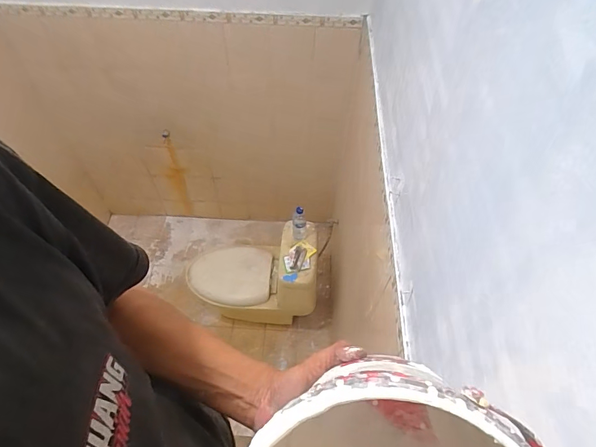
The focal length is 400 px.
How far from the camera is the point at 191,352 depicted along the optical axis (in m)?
0.40

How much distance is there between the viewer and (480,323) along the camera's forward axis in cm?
52.8

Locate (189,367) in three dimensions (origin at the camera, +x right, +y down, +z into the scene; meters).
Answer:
(-0.108, 0.143, 0.394)

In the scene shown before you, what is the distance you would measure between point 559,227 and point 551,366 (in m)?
0.14

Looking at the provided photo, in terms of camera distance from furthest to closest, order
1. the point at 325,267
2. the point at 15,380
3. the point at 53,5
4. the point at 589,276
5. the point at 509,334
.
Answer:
the point at 325,267 > the point at 53,5 > the point at 509,334 > the point at 589,276 > the point at 15,380

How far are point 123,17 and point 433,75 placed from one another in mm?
1421

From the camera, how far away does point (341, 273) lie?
8.395 feet

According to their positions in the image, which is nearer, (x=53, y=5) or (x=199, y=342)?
(x=199, y=342)

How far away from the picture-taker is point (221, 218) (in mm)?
2703

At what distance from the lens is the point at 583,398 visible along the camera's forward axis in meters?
0.35

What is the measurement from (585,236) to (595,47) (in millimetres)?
173

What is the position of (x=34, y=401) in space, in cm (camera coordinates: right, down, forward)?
(-12.5, 8.5, 18.9)

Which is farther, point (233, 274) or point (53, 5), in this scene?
point (233, 274)

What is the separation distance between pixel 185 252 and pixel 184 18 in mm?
1503

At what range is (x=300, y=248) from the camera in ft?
6.09

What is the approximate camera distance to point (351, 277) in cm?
252.3

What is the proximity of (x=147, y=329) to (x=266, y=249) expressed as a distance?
1852 mm

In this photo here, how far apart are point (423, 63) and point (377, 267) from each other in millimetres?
1662

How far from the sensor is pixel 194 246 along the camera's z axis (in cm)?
270.1

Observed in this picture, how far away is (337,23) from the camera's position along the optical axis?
1.55 metres

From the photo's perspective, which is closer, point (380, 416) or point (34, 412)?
point (34, 412)

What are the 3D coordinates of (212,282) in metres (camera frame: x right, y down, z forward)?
(-0.445, 0.305, 2.062)

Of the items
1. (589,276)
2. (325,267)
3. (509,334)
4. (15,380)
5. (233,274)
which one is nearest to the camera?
(15,380)
